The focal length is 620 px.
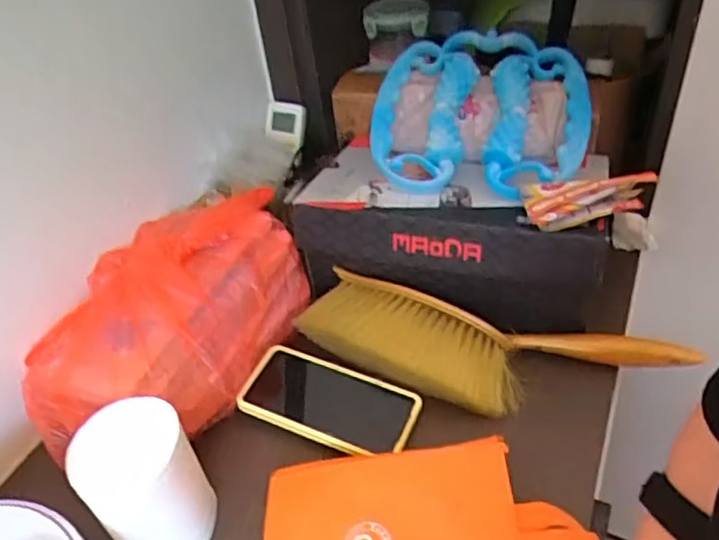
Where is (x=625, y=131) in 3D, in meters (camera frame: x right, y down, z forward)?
(0.314, -0.164, 0.730)

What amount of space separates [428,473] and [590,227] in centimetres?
27.1

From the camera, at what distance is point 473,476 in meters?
0.495

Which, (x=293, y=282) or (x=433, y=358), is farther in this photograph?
(x=293, y=282)

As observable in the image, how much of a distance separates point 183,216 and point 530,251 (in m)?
0.365

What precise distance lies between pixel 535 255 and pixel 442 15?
65.5 centimetres

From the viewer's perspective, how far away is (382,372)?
24.42 inches

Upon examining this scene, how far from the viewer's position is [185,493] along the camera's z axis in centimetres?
48.0

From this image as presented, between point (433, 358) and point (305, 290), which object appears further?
point (305, 290)

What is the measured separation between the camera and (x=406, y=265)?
0.632m

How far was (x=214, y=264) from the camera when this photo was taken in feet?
1.990

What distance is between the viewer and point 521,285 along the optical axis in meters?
0.611

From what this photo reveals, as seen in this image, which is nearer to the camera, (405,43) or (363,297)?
(363,297)

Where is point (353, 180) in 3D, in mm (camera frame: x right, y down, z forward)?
(-6, -95, 654)

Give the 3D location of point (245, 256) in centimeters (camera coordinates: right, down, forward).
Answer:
(-11.7, -1.4, 63.2)

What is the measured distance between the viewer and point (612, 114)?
2.330 feet

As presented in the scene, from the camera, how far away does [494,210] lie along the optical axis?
61.9 cm

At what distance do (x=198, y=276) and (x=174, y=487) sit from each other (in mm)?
196

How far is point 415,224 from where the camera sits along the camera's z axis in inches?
24.09

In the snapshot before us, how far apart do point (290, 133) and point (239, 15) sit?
16.3 cm

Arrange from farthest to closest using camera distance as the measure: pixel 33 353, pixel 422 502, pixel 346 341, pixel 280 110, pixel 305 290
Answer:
pixel 280 110 > pixel 305 290 > pixel 346 341 > pixel 33 353 > pixel 422 502

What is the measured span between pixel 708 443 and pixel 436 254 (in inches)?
12.11

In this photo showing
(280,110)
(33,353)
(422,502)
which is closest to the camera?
(422,502)
